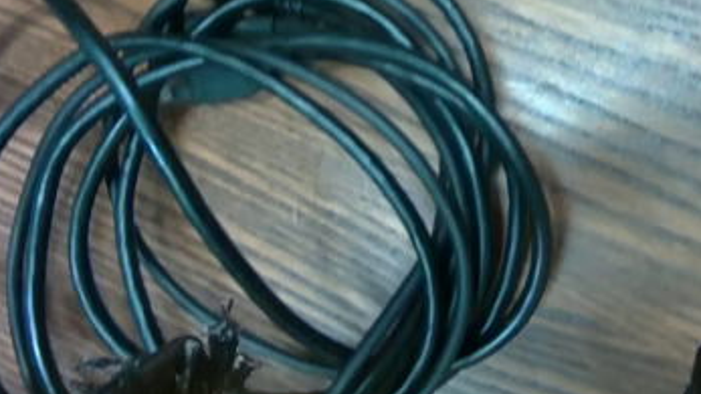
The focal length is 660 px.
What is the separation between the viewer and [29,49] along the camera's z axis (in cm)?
21.4

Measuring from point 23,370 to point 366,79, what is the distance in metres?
0.121

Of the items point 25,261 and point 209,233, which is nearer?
point 209,233

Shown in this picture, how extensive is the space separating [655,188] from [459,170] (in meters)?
0.049

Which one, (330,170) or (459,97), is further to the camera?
(330,170)

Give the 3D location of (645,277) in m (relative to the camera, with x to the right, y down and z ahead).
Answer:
(0.072, 0.020, 0.154)

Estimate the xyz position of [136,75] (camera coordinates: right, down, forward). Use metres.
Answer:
(-0.053, -0.031, 0.175)

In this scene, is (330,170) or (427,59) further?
(330,170)

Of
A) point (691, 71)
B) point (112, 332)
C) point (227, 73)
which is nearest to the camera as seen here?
point (691, 71)

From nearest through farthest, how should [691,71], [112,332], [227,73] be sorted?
1. [691,71]
2. [227,73]
3. [112,332]

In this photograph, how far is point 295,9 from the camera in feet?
0.573

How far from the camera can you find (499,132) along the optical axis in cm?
15.1

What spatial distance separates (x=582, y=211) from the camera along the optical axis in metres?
0.158

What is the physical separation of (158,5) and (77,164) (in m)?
0.060

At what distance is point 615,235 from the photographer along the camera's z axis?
15.6 centimetres

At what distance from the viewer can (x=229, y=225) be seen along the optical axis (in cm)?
19.3

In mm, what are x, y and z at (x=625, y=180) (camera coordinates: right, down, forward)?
(68, -4, 154)

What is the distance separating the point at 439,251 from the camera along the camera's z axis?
16.4 centimetres

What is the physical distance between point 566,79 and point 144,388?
0.394 feet

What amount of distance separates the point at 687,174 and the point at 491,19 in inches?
2.47

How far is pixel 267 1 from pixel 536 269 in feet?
0.319

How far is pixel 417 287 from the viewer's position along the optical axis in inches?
6.39

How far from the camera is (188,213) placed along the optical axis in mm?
152
